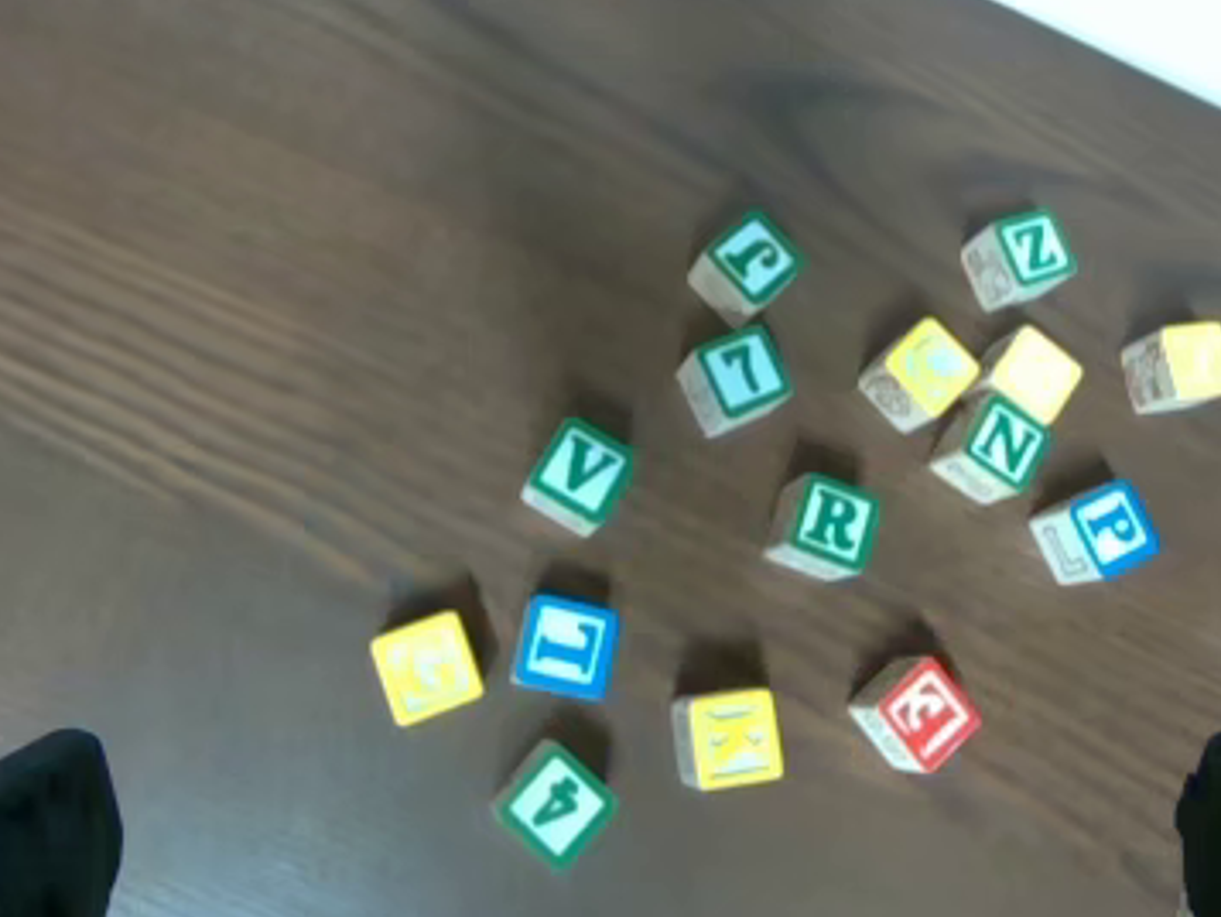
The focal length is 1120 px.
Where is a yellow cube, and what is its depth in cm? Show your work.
Position in the image: (422, 655)
Edges: (384, 683), (471, 651)
Apparent size = √((471 − 384)² + (683 − 651)²) = 93 px
Actual size ≈ 3.0 cm
Distance = focal length × actual size ÷ apparent size = 1120 × 3.0 ÷ 93 = 36.1 cm
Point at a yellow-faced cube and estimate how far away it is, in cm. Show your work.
Position in the image: (719, 723)
Edges: (679, 746), (777, 733)
Apparent size = √((777 − 679)² + (746 − 733)²) = 99 px
Actual size ≈ 3.5 cm
Distance = focal length × actual size ÷ apparent size = 1120 × 3.5 ÷ 99 = 39.6 cm
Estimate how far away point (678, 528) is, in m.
0.427
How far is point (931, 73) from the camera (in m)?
0.501
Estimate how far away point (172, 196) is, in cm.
42.3
